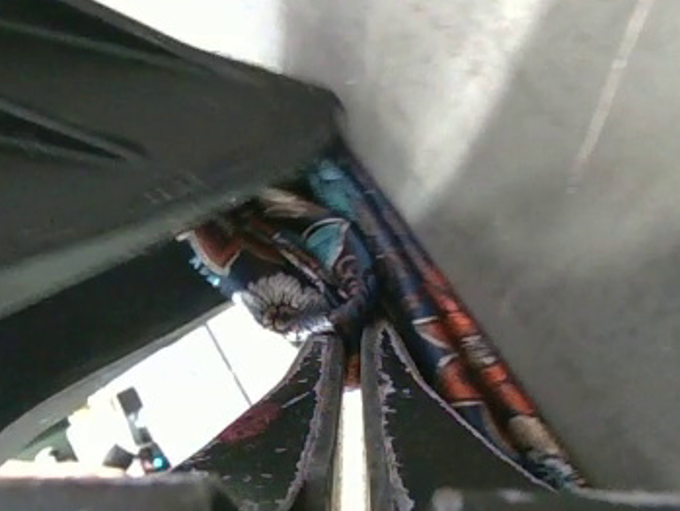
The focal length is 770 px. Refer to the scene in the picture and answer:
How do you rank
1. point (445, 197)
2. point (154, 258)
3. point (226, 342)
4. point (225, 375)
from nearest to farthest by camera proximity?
point (445, 197) → point (154, 258) → point (226, 342) → point (225, 375)

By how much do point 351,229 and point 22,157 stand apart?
0.056 m

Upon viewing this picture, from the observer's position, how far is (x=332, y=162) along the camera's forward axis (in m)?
0.142

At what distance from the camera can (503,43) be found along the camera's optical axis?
9.1 centimetres

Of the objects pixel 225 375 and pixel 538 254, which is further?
pixel 225 375

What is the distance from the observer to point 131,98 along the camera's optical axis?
0.123m

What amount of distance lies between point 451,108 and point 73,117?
0.190 ft

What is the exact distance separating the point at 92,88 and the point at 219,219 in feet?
0.118

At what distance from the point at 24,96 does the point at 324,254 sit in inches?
2.20

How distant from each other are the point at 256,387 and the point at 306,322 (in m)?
0.185

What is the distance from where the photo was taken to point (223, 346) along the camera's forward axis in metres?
0.336

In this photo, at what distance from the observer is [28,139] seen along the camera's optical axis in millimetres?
114

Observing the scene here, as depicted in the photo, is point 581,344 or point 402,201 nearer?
point 581,344

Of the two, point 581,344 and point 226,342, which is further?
point 226,342

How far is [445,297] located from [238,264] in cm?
3.9

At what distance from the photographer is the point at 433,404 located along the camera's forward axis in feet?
0.328

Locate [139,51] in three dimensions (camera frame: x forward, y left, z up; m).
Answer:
(0.127, 0.033, 0.034)

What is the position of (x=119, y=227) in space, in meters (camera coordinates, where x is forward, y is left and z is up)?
(0.111, 0.032, 0.004)

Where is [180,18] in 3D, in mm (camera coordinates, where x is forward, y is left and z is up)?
(197, 41, 61)

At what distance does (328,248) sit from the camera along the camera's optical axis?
0.456 ft

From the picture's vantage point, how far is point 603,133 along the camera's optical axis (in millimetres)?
83

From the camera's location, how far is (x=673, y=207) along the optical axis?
0.257 ft

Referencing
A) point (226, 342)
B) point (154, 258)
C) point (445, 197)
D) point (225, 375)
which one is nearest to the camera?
point (445, 197)
